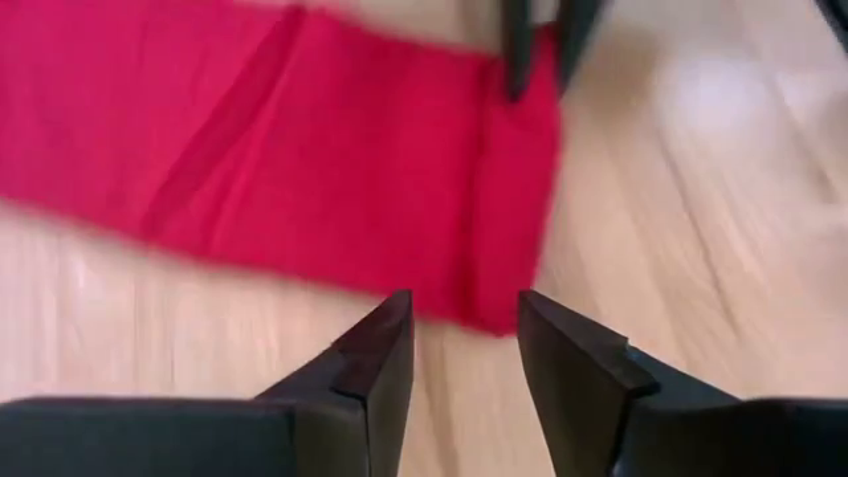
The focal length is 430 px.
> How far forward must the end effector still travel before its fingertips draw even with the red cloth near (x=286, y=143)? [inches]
Close to 3.3 in.
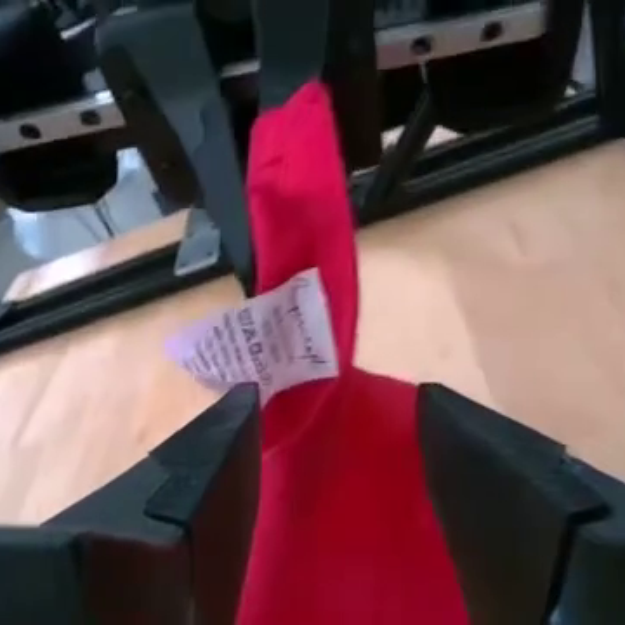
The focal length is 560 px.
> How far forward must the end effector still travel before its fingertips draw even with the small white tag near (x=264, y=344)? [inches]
Close to 0.4 in.
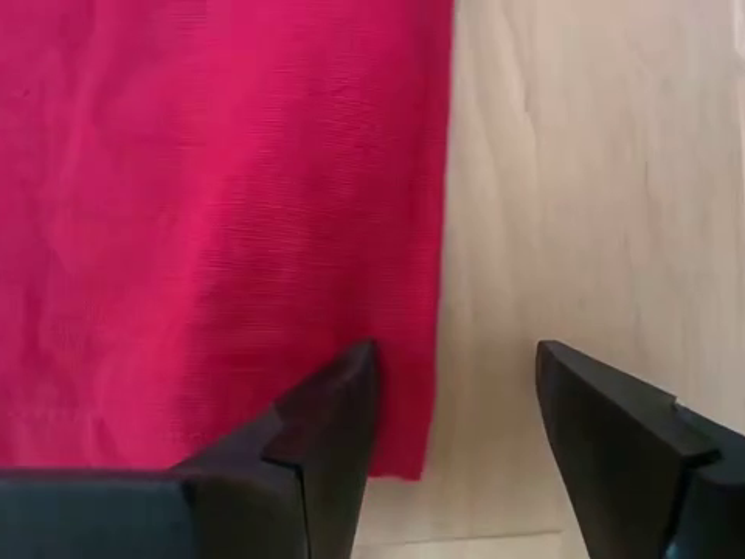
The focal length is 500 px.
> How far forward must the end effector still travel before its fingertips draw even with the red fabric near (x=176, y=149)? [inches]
Close to 0.9 in.
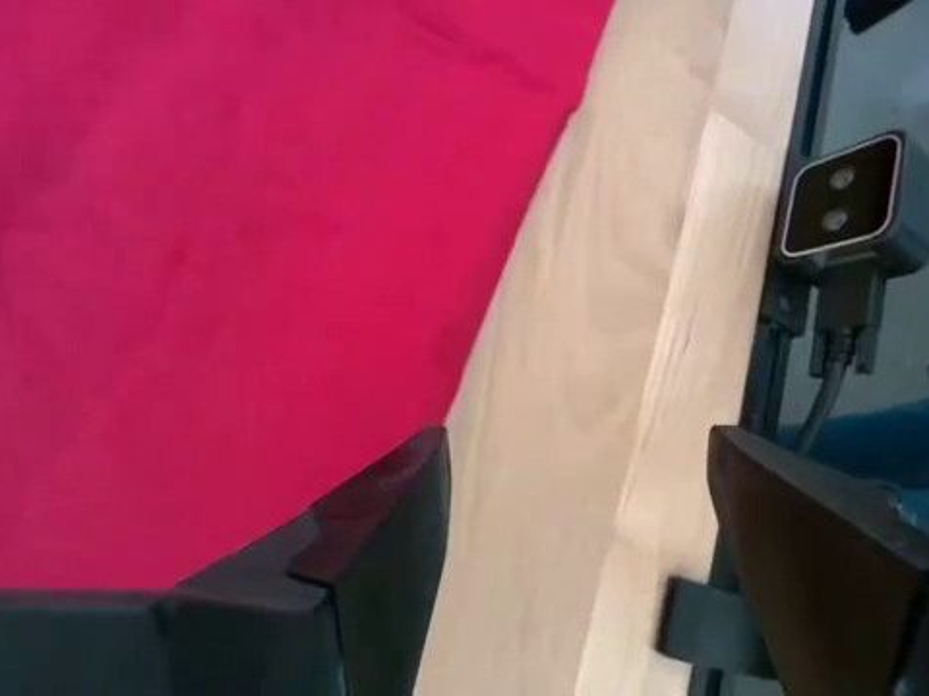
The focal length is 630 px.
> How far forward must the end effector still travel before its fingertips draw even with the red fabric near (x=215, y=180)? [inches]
Close to 3.3 in.
